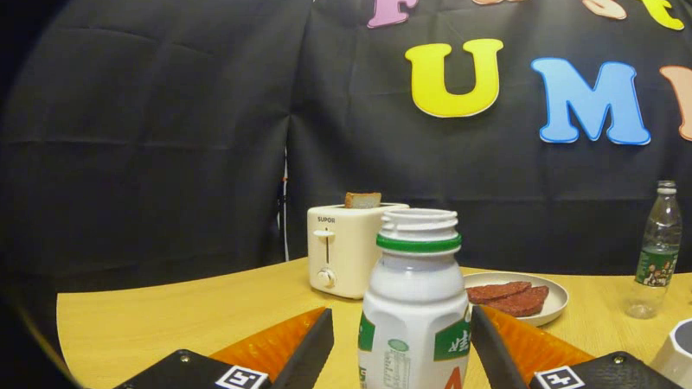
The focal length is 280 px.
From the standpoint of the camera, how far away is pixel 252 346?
10.3cm

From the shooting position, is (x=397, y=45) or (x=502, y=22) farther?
(x=397, y=45)

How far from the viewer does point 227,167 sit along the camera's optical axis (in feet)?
2.78

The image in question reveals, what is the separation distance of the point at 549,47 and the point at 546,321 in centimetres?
82.6

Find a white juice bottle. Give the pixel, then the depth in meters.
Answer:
(414, 328), 0.101 meters

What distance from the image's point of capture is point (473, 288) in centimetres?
36.4

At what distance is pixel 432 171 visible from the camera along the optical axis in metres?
0.76

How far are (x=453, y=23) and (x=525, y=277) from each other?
2.960ft

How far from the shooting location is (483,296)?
32.6 cm

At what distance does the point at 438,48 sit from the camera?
0.76 m

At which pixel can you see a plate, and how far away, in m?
[555,302], 0.282 m

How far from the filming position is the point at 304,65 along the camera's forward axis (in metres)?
0.97

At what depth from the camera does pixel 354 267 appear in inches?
16.12

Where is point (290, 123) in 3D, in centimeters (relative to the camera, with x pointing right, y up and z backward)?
(-21.5, 29.7, -100.7)

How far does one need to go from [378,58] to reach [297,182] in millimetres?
568

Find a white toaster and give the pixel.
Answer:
[345,245]

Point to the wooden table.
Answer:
(176, 310)

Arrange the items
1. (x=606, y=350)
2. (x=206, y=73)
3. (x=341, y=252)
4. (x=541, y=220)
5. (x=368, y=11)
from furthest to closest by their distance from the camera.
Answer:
(x=368, y=11), (x=206, y=73), (x=541, y=220), (x=341, y=252), (x=606, y=350)

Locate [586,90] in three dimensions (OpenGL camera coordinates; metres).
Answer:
(0.618, 0.339, -0.507)

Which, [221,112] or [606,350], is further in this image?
[221,112]

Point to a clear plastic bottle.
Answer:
(656, 250)

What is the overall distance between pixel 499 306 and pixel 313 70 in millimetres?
995
